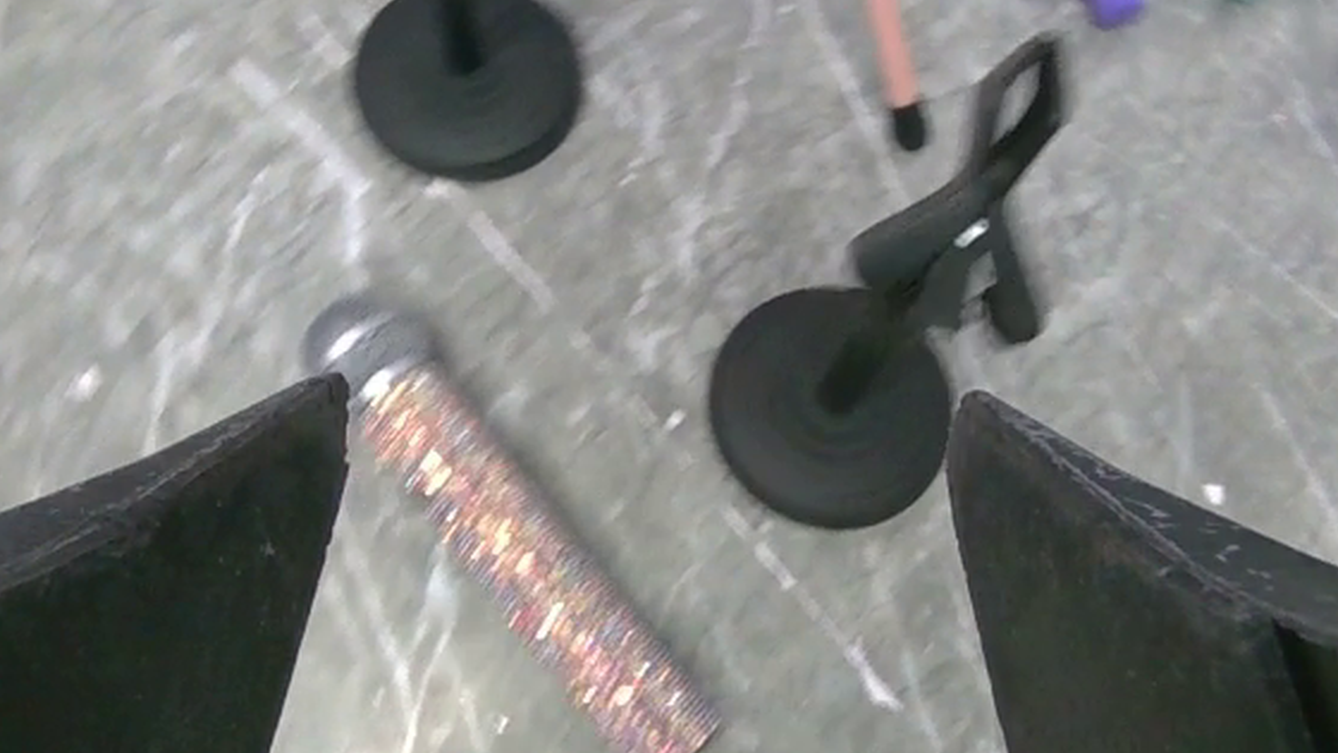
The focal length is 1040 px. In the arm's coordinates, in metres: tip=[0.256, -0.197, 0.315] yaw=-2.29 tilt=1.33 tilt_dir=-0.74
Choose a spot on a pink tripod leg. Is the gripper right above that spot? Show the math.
Pink tripod leg: at (897, 56)
Spot straight below the gripper: (626, 629)
Gap right in the picture: about 0.118 m
Gap up in the picture: about 0.256 m
Picture right, in the arm's axes = (cos(yaw), sin(yaw)) = (cos(-2.29), sin(-2.29)) = (-0.659, -0.752)
Picture up, in the arm's axes = (-sin(yaw), cos(yaw)) = (0.752, -0.659)
Move = gap right * picture right + gap up * picture up = 0.118 * (-0.659, -0.752) + 0.256 * (0.752, -0.659) = (0.115, -0.257) m
Goal = tip + move = (0.256, -0.197) + (0.115, -0.257) = (0.371, -0.454) m
Length of the move = sqrt(0.115^2 + (-0.257)^2) = 0.282 m
Lined up (within 0.02 m)? 0.282 >= 0.02, so no
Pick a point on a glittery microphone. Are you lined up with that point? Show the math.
Glittery microphone: at (426, 433)
Spot straight below the gripper: (626, 629)
Gap right in the picture: about -0.082 m
Gap up in the picture: about 0.073 m
Picture right, in the arm's axes = (cos(yaw), sin(yaw)) = (cos(-2.29), sin(-2.29)) = (-0.659, -0.752)
Picture up, in the arm's axes = (-sin(yaw), cos(yaw)) = (0.752, -0.659)
Move = gap right * picture right + gap up * picture up = -0.082 * (-0.659, -0.752) + 0.073 * (0.752, -0.659) = (0.109, 0.014) m
Goal = tip + move = (0.256, -0.197) + (0.109, 0.014) = (0.365, -0.183) m
Length of the move = sqrt(0.109^2 + 0.014^2) = 0.110 m
Lined up (within 0.02 m)? 0.110 >= 0.02, so no
